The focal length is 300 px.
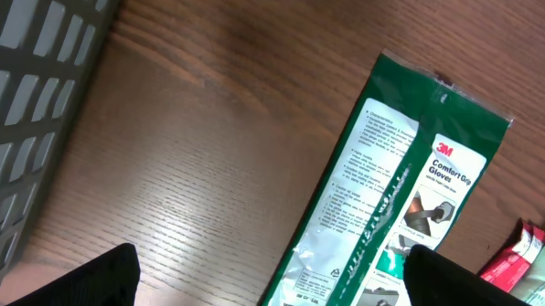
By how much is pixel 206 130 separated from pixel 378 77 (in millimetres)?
152

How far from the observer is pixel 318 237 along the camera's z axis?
25.8 cm

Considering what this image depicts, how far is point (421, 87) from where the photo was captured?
258 mm

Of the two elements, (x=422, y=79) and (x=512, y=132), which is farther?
(x=512, y=132)

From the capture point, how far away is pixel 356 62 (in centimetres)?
25.4

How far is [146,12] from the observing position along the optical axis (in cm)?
22.9

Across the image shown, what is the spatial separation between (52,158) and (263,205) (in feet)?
0.549

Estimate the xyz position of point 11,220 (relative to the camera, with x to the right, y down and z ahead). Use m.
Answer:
(-0.160, 0.041, 0.178)

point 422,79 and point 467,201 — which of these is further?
point 467,201

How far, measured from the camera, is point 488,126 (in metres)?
0.268

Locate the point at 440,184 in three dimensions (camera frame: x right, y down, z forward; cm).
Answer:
(14.7, 2.8, 26.0)

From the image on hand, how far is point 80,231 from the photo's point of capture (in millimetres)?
242

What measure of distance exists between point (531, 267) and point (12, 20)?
0.423 metres

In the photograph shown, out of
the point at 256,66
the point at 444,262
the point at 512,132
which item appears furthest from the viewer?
the point at 512,132

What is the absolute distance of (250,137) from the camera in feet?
0.821

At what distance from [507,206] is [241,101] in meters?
0.277

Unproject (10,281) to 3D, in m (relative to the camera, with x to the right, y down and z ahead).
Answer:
(-0.218, 0.107, 0.241)

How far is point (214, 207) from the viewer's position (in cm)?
25.4

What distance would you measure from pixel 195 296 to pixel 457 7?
0.344m

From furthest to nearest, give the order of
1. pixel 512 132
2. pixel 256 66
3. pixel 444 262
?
pixel 512 132, pixel 256 66, pixel 444 262

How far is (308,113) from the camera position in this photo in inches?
10.00

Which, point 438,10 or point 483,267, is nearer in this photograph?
point 438,10

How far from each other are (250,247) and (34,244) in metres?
0.178
